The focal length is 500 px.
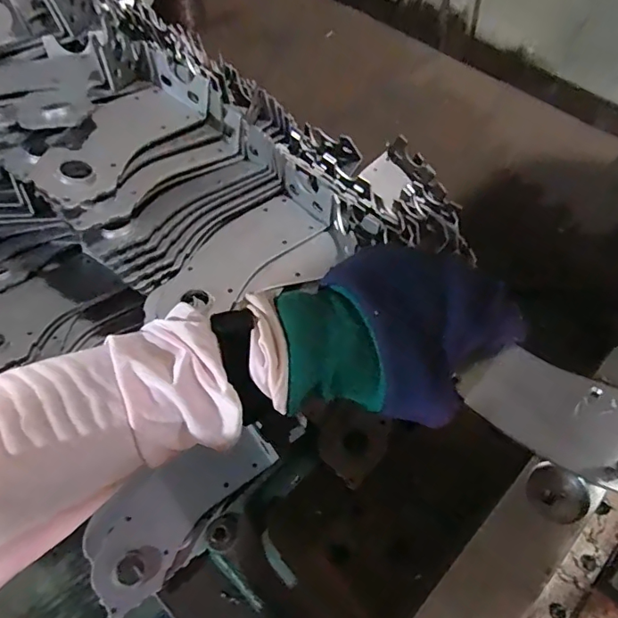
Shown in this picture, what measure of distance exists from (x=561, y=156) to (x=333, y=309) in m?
0.565

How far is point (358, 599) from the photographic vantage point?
1.182ft

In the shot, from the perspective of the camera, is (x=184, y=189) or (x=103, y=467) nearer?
(x=103, y=467)

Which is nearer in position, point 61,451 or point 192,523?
point 61,451

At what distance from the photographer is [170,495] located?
0.420m

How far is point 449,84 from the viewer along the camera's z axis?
0.784m

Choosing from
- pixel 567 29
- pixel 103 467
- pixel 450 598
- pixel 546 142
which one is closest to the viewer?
pixel 450 598

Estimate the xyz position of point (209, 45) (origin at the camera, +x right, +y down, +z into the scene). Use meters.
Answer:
(-0.161, -0.423, 0.842)

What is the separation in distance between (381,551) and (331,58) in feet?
2.413

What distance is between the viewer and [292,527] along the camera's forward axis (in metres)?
0.382

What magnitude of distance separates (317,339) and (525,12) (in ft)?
3.729

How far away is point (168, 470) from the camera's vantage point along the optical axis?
425 mm

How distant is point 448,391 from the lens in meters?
0.290

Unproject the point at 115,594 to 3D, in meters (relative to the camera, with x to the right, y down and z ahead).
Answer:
(-0.150, 0.222, 0.381)

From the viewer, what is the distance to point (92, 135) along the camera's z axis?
40.1 cm

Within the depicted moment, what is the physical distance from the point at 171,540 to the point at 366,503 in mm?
166

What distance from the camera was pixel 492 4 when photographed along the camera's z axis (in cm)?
114.1

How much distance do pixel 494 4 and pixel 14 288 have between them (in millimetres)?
1154

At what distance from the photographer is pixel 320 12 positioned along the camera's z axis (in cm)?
90.6

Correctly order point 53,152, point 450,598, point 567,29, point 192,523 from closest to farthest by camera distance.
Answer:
point 450,598, point 53,152, point 192,523, point 567,29

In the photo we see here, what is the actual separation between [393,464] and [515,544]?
0.145 m

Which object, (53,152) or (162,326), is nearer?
(162,326)

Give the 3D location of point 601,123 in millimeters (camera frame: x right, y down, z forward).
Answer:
(629, -394, 1080)
